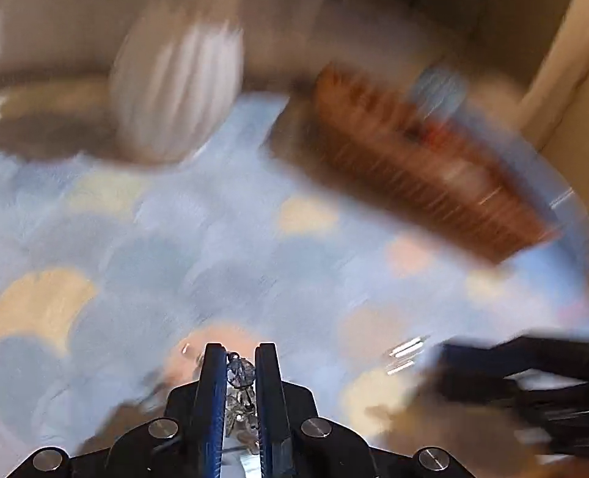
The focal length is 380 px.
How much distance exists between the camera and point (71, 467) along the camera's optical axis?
0.193 feet

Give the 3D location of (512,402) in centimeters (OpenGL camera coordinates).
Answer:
(11.0, -7.7, -15.0)

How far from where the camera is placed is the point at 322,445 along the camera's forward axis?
0.225 feet

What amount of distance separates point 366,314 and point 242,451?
125mm

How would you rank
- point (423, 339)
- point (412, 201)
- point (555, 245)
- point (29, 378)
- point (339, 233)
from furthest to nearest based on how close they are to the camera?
point (555, 245)
point (412, 201)
point (339, 233)
point (423, 339)
point (29, 378)

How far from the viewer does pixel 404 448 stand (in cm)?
17.8

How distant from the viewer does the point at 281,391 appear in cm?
9.2

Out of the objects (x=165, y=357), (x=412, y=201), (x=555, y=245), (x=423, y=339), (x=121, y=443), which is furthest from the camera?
(x=555, y=245)

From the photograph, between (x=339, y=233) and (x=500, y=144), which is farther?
(x=500, y=144)

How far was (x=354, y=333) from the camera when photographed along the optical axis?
8.82 inches

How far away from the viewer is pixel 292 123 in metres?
0.39

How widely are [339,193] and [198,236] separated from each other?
5.80 inches

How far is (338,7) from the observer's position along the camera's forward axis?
43.2 cm

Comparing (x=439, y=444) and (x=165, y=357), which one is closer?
(x=165, y=357)

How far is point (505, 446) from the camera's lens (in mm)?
203

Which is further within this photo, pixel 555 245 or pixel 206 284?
pixel 555 245

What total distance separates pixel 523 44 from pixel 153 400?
0.94m

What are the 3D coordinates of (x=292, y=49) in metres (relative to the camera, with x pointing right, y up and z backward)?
(0.004, 0.242, -0.441)

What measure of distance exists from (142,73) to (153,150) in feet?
0.20

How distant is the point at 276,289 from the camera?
8.84 inches

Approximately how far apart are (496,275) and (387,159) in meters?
0.17

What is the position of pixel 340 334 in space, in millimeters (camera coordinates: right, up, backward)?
(28, -57, -219)

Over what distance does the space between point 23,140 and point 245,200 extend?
178 millimetres
